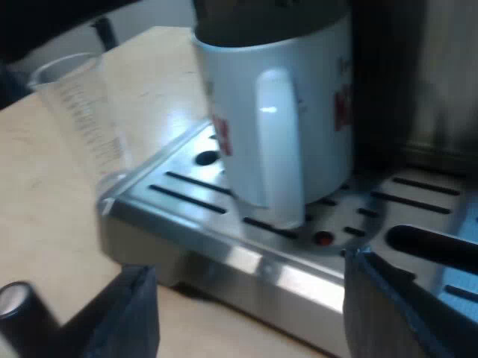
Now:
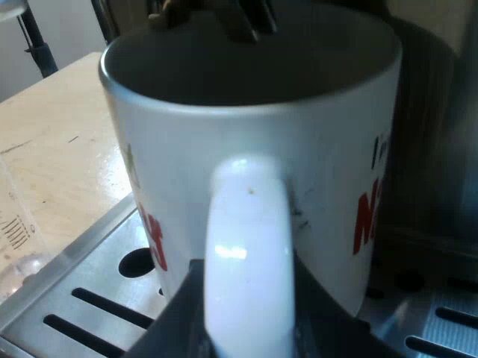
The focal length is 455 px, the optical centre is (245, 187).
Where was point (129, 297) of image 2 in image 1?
[203, 176]
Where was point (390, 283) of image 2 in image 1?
[367, 166]
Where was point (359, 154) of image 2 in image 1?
[337, 69]
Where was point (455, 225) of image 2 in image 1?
[412, 130]
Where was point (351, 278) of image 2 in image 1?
[337, 152]
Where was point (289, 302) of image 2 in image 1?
[291, 123]
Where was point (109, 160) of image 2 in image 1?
[174, 109]
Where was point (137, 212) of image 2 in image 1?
[203, 131]
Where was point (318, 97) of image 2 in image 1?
[313, 34]
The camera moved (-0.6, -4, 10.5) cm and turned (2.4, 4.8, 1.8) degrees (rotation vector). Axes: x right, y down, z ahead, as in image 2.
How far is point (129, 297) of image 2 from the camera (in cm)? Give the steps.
Match in image 1: (203, 176)
Lens distortion: small
With the camera's turn undone = (203, 176) rotated by (-2.4, -4.8, -1.8) degrees = (164, 197)
Shift in y = 197 - 297 = -100 px
Pixels from centre = 197 - 187 = 10 px
Depth = (focal length * move down - pixels from centre * move ahead) / shift = (455 * (-4) - 10 * 10.5) / (-100) = (-1820 - 105) / (-100) = -1925 / (-100) = 19.2 cm
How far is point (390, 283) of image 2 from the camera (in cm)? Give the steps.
Match in image 1: (367, 166)
Lens distortion: small
With the camera's turn undone = (367, 166) rotated by (-2.4, -4.8, -1.8) degrees = (326, 182)
Shift in y = 182 - 283 = -101 px
Pixels from centre = 182 - 187 = -5 px
Depth = (focal length * move down - pixels from centre * move ahead) / shift = (455 * (-4) - (-5) * 10.5) / (-101) = (-1820 - (-52.5)) / (-101) = -1767.5 / (-101) = 17.5 cm
